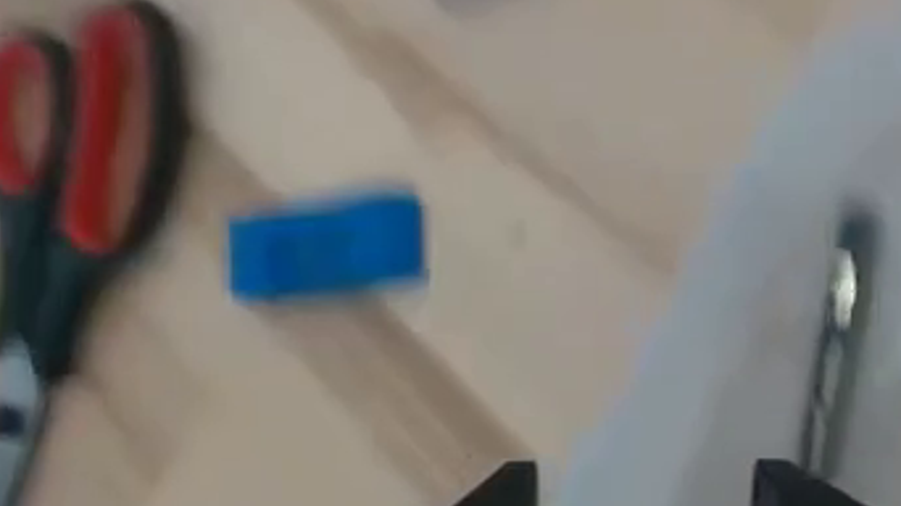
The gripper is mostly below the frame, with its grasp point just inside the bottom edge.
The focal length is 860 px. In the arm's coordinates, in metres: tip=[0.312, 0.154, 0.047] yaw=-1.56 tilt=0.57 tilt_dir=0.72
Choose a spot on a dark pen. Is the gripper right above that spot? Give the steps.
Dark pen: at (833, 357)
Where the gripper would land: (731, 462)
Gap right in the image ≈ 0.018 m
Gap up in the image ≈ 0.019 m
Image right, in the arm's axes = (cos(yaw), sin(yaw)) = (cos(-1.56), sin(-1.56)) = (0.011, -1.000)
Image up, in the arm's axes = (-sin(yaw), cos(yaw)) = (1.000, 0.011)
Move = gap right × image right + gap up × image up = 0.018 × (0.011, -1.000) + 0.019 × (1.000, 0.011) = (0.019, -0.018) m
Goal = tip + move = (0.312, 0.154) + (0.019, -0.018) = (0.331, 0.136) m
Distance to move = √(0.019² + (-0.018)²) = 0.026 m
Lined up (within 0.02 m)? 0.026 ≥ 0.02, so no
